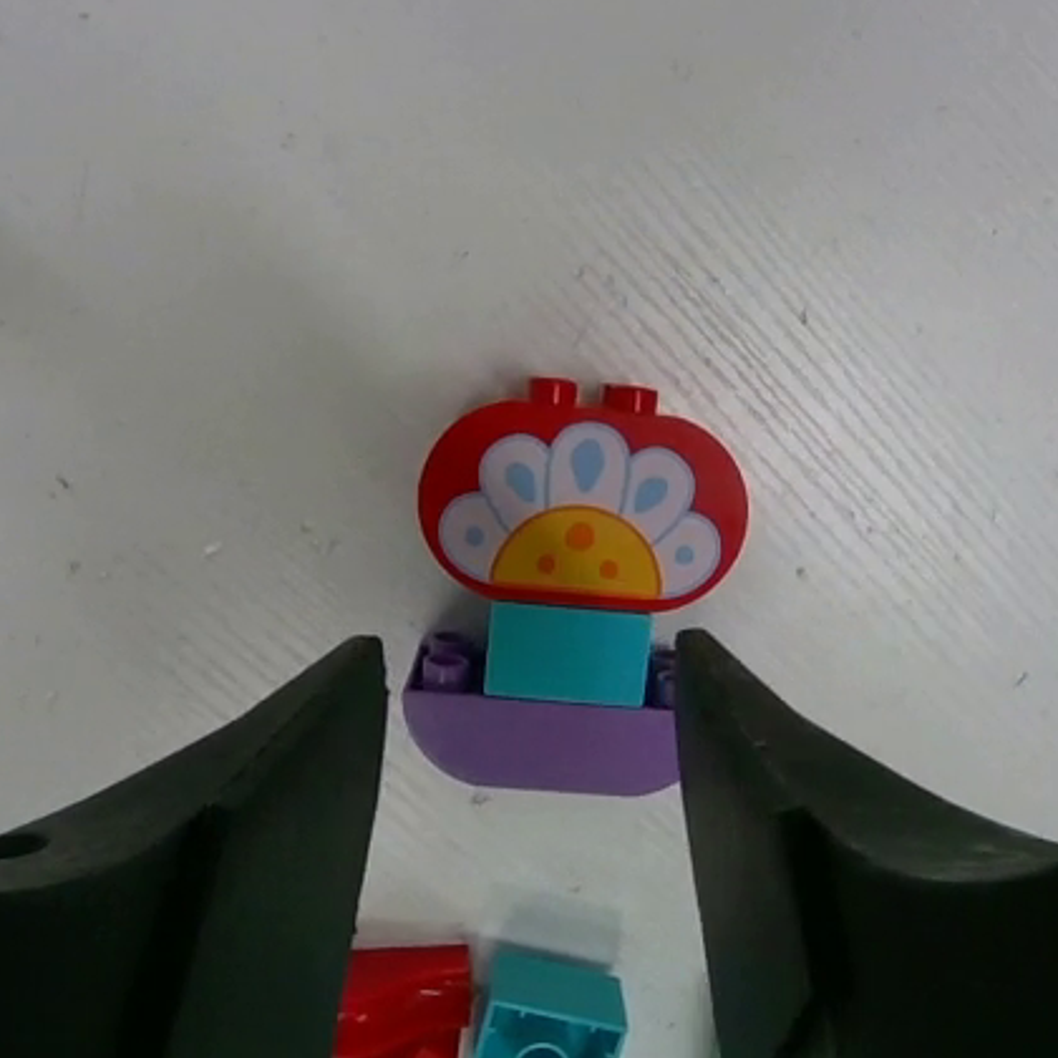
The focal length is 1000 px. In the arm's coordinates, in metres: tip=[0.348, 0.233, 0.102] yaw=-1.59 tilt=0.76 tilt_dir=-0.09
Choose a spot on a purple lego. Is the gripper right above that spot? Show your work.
Purple lego: at (484, 739)
Spot straight below the gripper: (524, 599)
Error right in the image ≈ -0.008 m
Error up in the image ≈ -0.031 m
Image right, in the arm's axes = (cos(yaw), sin(yaw)) = (cos(-1.59), sin(-1.59)) = (-0.019, -1.000)
Image up, in the arm's axes = (-sin(yaw), cos(yaw)) = (1.000, -0.019)
Move = error right * image right + error up * image up = -0.008 * (-0.019, -1.000) + (-0.031) * (1.000, -0.019) = (-0.031, 0.009) m
Goal = tip + move = (0.348, 0.233) + (-0.031, 0.009) = (0.317, 0.242) m
Length of the move = sqrt((-0.031)^2 + 0.009^2) = 0.032 m
Lined up (within 0.02 m)? 0.032 >= 0.02, so no
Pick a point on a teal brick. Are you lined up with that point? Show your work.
Teal brick: at (568, 656)
Spot straight below the gripper: (524, 599)
Error right in the image ≈ 0.008 m
Error up in the image ≈ -0.011 m
Image right, in the arm's axes = (cos(yaw), sin(yaw)) = (cos(-1.59), sin(-1.59)) = (-0.019, -1.000)
Image up, in the arm's axes = (-sin(yaw), cos(yaw)) = (1.000, -0.019)
Move = error right * image right + error up * image up = 0.008 * (-0.019, -1.000) + (-0.011) * (1.000, -0.019) = (-0.011, -0.008) m
Goal = tip + move = (0.348, 0.233) + (-0.011, -0.008) = (0.337, 0.225) m
Length of the move = sqrt((-0.011)^2 + (-0.008)^2) = 0.014 m
Lined up (within 0.02 m)? 0.014 < 0.02, so yes
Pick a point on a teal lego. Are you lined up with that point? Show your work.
Teal lego: at (550, 1036)
Spot straight below the gripper: (524, 599)
Error right in the image ≈ 0.004 m
Error up in the image ≈ -0.103 m
Image right, in the arm's axes = (cos(yaw), sin(yaw)) = (cos(-1.59), sin(-1.59)) = (-0.019, -1.000)
Image up, in the arm's axes = (-sin(yaw), cos(yaw)) = (1.000, -0.019)
Move = error right * image right + error up * image up = 0.004 * (-0.019, -1.000) + (-0.103) * (1.000, -0.019) = (-0.103, -0.002) m
Goal = tip + move = (0.348, 0.233) + (-0.103, -0.002) = (0.245, 0.231) m
Length of the move = sqrt((-0.103)^2 + (-0.002)^2) = 0.103 m
Lined up (within 0.02 m)? 0.103 >= 0.02, so no
